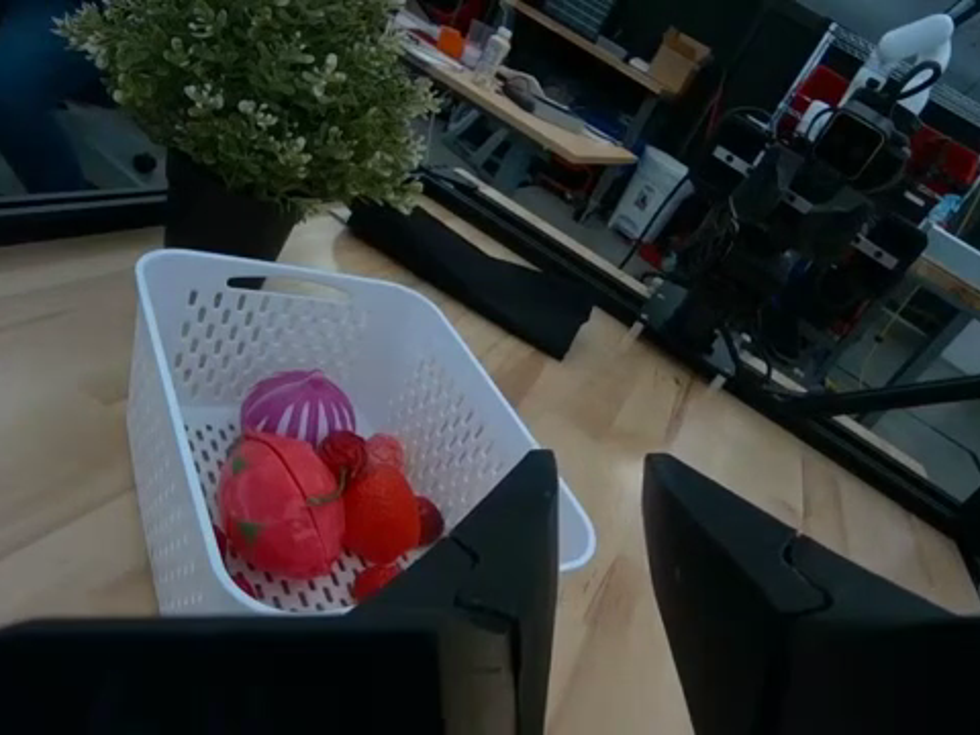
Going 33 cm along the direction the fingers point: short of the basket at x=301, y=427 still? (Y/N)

N.

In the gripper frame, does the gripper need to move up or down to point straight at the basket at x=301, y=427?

Down.

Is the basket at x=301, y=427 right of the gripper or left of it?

Left.

